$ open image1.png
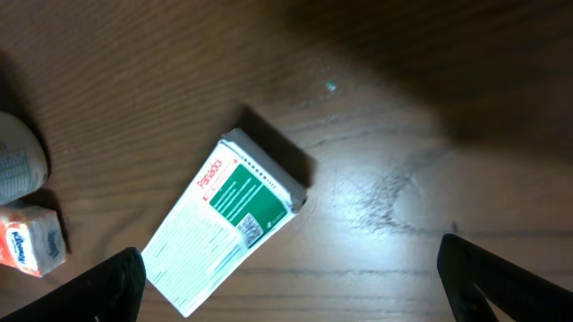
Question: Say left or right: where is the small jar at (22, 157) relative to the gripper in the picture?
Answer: Left

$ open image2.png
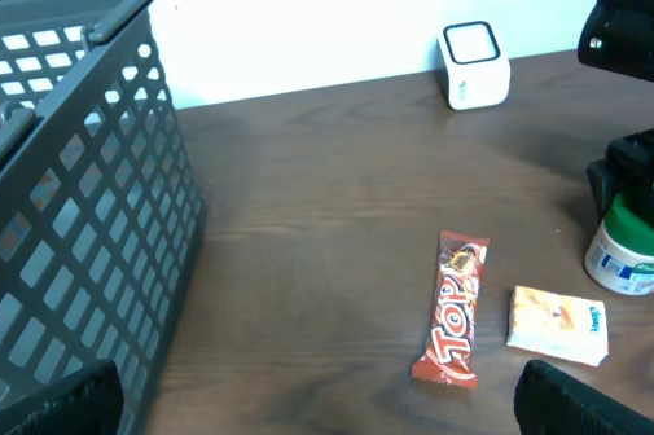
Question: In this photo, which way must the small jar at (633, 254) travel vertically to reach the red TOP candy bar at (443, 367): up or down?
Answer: Down

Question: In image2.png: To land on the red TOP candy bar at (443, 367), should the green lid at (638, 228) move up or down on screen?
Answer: Down

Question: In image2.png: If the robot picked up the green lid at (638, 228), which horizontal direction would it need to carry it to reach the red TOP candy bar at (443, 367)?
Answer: Left

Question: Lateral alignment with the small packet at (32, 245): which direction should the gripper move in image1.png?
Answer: Left

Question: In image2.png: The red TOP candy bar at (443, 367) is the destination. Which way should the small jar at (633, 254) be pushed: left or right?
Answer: Left

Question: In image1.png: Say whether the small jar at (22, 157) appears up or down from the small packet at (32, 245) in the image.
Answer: Up

